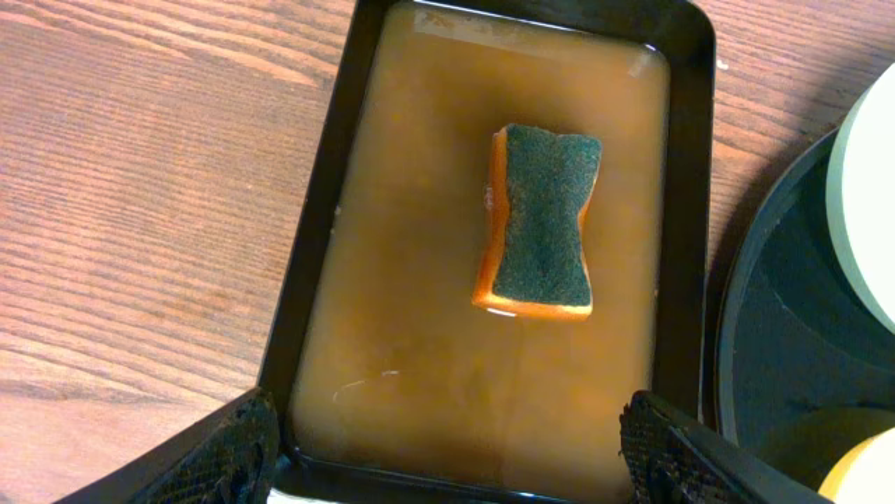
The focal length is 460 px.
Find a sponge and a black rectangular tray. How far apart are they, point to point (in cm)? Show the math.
Sponge: pixel (533, 284), depth ≈ 21.0 cm
Black rectangular tray: pixel (663, 23), depth ≈ 24.9 cm
Offset across the image ≈ 16.3 cm
Depth offset = 24.9 − 21.0 = 3.9 cm
Straight-line distance = √(offset across the image² + depth offset²) = √(16.3² + 3.9²) = 16.8 cm
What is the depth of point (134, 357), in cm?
21.8
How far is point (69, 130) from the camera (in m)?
0.242
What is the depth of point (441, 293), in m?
0.233
